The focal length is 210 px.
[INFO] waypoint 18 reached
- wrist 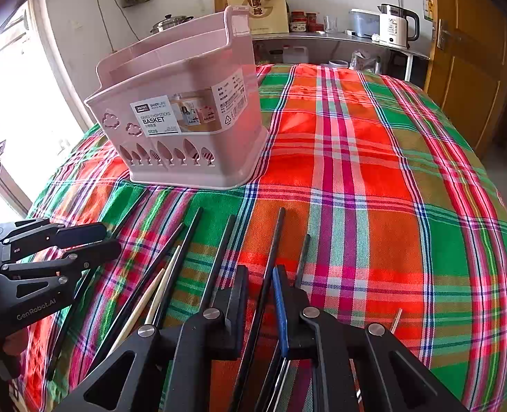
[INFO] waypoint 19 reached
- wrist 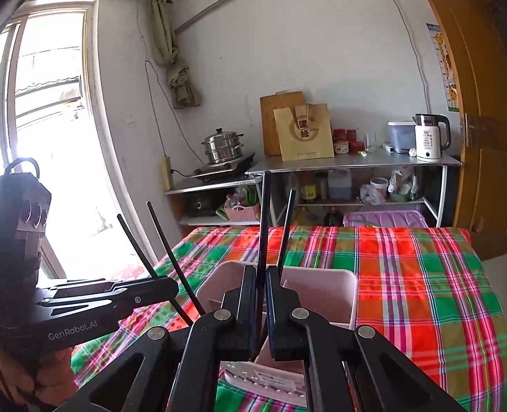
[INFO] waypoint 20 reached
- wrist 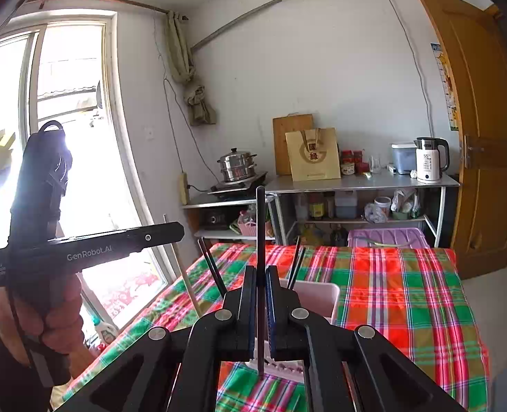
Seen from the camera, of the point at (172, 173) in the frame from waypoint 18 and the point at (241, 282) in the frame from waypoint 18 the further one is the point at (172, 173) in the frame from waypoint 18.
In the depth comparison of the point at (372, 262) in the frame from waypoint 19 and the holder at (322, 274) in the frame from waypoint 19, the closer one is the holder at (322, 274) in the frame from waypoint 19.
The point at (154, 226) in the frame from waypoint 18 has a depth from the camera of 16.3 cm.
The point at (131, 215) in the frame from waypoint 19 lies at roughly 125.0 cm from the camera.
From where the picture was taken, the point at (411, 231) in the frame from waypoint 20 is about 113.3 cm away.
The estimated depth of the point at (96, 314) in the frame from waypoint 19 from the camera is 7.8 cm.
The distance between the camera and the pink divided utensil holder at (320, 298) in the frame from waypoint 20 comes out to 28.0 cm.
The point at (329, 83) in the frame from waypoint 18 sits 30.4 cm from the camera.
